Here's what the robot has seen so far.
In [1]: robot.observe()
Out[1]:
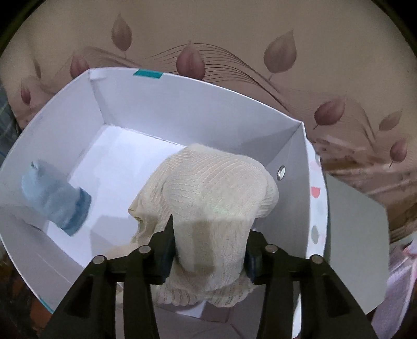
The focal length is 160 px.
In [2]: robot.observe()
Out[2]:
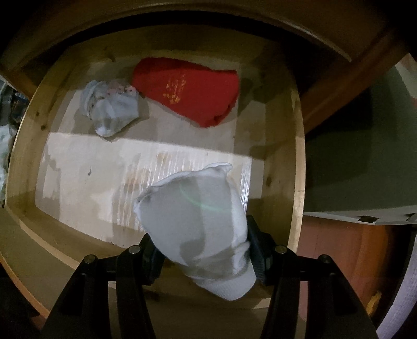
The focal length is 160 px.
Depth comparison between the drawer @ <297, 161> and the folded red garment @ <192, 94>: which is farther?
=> My answer is the folded red garment.
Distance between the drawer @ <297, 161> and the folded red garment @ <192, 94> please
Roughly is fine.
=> approx 12 cm
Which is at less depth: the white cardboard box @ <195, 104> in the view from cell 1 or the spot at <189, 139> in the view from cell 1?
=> The white cardboard box @ <195, 104> in the view from cell 1, by the look of it.
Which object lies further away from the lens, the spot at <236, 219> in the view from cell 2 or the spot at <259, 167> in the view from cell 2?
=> Farther: the spot at <259, 167> in the view from cell 2
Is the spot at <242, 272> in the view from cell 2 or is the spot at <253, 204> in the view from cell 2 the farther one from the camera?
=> The spot at <253, 204> in the view from cell 2, by depth.
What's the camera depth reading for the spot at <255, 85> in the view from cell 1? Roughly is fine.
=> The depth is 26 cm.
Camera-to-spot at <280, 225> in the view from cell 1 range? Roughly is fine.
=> That's 13 cm.
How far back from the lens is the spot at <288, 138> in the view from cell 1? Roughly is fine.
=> Approximately 17 cm.
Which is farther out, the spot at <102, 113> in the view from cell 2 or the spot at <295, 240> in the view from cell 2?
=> the spot at <102, 113> in the view from cell 2
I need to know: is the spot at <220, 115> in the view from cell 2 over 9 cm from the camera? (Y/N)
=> Y
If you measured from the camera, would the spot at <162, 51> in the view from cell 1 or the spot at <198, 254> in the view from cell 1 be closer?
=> Should be the spot at <198, 254> in the view from cell 1.
